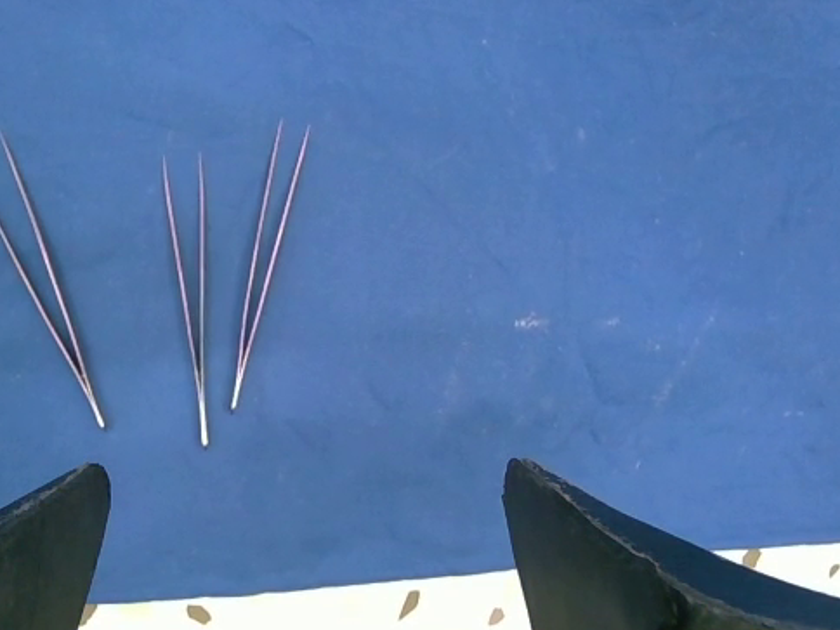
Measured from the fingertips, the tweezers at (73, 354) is 18.9 cm away.
